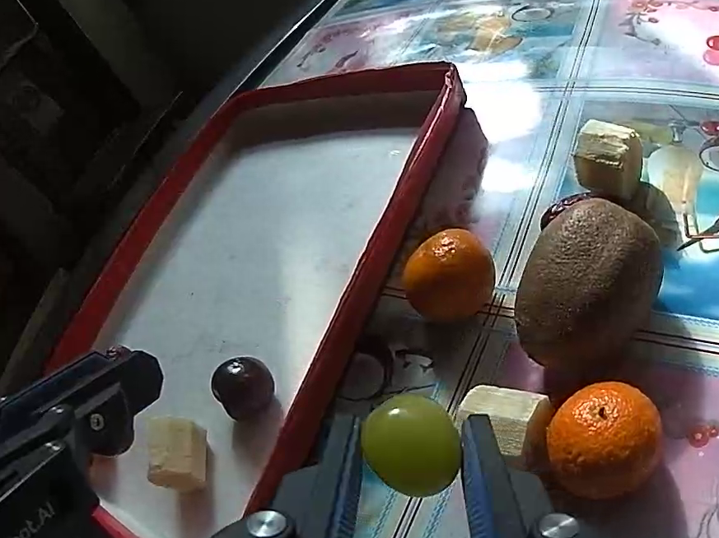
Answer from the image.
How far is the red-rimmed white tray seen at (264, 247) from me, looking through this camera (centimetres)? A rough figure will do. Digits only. 27
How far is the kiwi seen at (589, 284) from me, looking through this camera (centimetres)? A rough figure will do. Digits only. 15
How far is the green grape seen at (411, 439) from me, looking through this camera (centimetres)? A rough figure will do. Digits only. 12
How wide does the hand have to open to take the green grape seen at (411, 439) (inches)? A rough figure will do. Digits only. 1
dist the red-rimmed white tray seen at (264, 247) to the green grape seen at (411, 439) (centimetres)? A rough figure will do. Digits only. 19
